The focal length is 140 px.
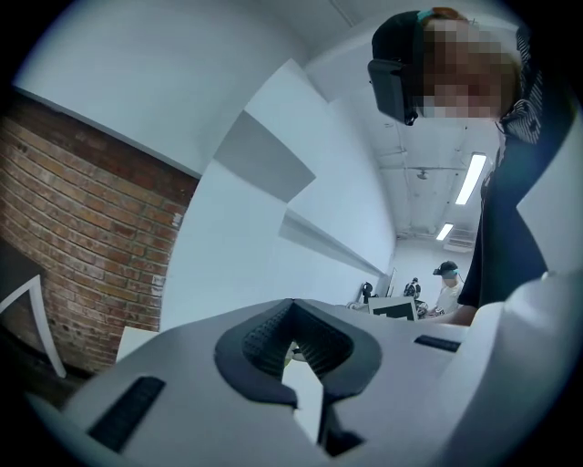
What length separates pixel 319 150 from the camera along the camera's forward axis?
1.902 feet

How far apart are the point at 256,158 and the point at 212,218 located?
269mm

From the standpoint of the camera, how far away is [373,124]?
4.378 feet

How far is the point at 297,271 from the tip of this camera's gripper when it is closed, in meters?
0.97

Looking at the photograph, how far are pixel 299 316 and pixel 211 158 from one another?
1.799 ft

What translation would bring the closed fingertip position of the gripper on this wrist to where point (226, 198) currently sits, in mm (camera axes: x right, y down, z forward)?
(-248, -184, 370)

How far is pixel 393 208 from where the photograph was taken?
115.05 inches

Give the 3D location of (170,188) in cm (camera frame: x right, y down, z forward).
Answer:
(-51.3, -19.3, 46.6)

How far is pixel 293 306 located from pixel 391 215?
3784mm

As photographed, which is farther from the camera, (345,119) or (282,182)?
(345,119)

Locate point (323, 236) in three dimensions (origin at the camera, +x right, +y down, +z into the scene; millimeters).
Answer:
(278, 28, 1143)

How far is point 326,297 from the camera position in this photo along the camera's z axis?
142.7cm

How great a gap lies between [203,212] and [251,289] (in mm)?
393

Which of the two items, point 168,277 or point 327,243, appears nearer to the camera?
point 168,277

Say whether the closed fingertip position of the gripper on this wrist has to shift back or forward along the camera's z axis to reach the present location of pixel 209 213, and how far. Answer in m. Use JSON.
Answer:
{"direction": "forward", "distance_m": 0.339}

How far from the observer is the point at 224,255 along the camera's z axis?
19.72 inches

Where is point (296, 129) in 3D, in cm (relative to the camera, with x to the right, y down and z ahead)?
(2.3, -40.9, 47.1)

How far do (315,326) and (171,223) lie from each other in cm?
68.3

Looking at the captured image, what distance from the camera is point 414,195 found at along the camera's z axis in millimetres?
2199

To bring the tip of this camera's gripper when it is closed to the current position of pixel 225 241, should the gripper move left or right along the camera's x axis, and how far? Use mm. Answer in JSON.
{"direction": "left", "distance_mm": 257}

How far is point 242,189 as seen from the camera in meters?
0.52

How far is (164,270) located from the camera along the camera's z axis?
48.3cm

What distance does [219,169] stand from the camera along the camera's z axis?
0.44m

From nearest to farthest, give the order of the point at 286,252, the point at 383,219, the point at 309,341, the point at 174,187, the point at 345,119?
the point at 309,341 → the point at 174,187 → the point at 286,252 → the point at 345,119 → the point at 383,219

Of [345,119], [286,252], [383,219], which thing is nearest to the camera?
[286,252]

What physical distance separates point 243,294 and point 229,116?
2.575ft

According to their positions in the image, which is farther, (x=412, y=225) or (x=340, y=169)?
(x=412, y=225)
